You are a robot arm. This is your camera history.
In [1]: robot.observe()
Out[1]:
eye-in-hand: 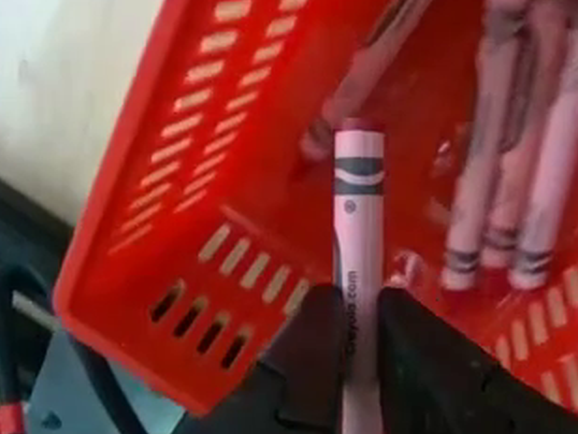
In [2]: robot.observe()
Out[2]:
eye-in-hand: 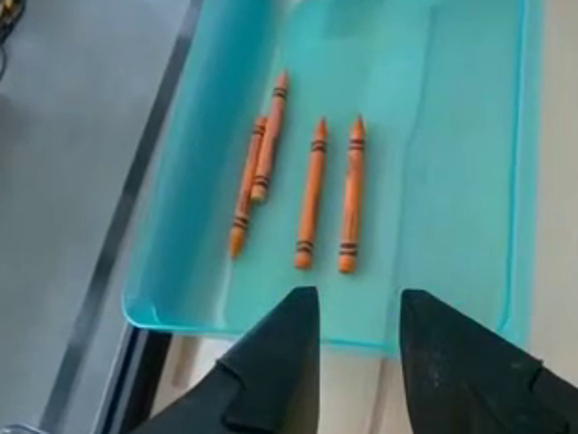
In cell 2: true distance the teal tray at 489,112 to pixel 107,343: 58 inches
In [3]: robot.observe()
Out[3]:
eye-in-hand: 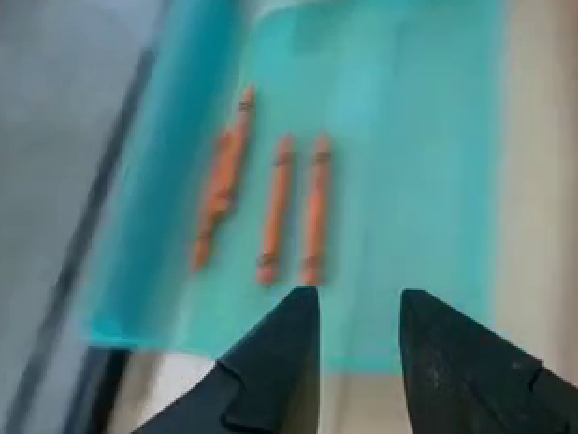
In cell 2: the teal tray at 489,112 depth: 12 inches
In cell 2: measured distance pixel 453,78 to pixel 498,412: 11 inches
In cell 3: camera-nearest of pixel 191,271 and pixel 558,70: pixel 558,70
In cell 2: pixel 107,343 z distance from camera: 63 inches
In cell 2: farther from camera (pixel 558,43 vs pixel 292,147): pixel 292,147
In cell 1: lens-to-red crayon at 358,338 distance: 4 inches
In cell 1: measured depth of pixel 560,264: 6 inches
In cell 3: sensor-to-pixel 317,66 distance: 15 inches
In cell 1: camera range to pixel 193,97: 5 inches
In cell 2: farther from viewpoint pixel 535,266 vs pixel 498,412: pixel 535,266
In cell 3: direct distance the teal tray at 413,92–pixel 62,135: 72 inches
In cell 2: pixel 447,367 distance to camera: 3 inches
